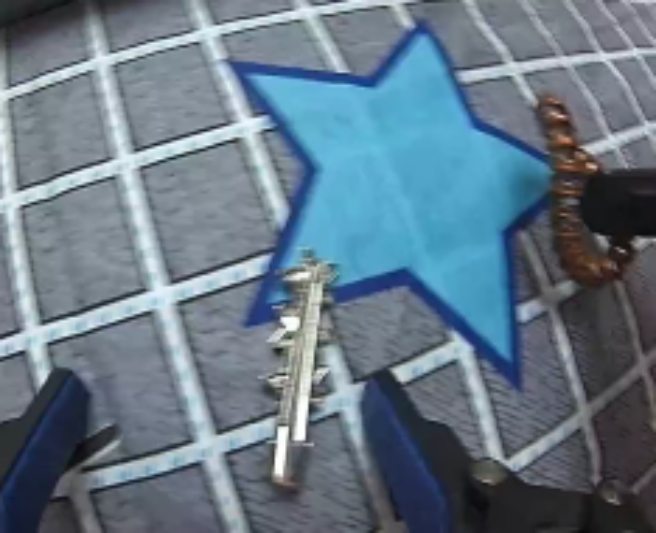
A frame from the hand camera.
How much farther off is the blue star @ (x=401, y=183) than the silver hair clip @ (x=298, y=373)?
approx. 1.0 inches
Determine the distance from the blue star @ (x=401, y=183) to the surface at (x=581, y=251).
approx. 2.4 inches
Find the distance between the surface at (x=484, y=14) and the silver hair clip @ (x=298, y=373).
approx. 6.7 inches
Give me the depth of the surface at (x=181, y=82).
approx. 5.5 inches
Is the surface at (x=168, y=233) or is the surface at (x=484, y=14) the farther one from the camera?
the surface at (x=484, y=14)
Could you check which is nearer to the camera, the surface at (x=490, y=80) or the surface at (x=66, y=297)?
the surface at (x=66, y=297)
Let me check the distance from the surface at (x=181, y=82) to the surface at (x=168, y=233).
approx. 2.1 inches
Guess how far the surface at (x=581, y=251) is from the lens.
approx. 5.1 inches
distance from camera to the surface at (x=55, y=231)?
approx. 4.7 inches
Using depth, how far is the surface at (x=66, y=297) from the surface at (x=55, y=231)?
approx. 0.8 inches
